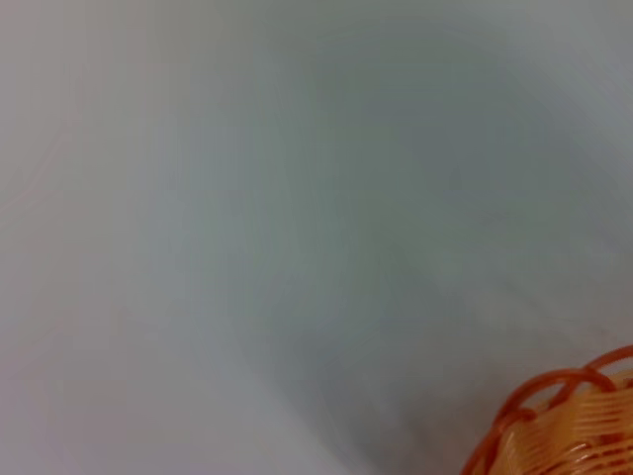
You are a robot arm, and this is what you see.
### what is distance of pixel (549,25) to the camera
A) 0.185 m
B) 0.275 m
B

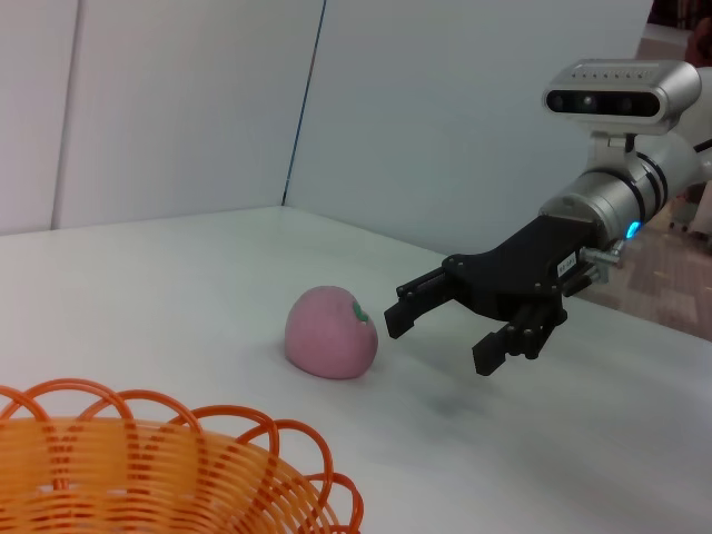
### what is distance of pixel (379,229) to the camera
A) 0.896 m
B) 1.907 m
A

